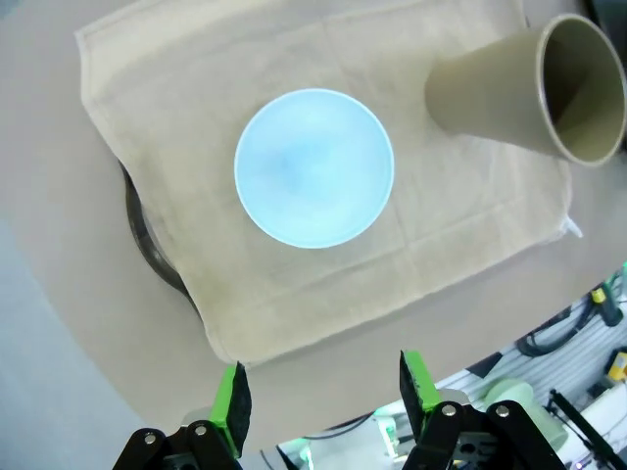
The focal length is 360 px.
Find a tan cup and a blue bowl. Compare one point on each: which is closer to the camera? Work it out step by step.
Tan cup: pixel (541, 90), depth ≈ 13.5 cm
Blue bowl: pixel (314, 156), depth ≈ 27.2 cm
Depths: 13.5 < 27.2
Closer to the camera: tan cup
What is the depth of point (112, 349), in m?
0.34
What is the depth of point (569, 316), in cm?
59.4
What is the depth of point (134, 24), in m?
0.24
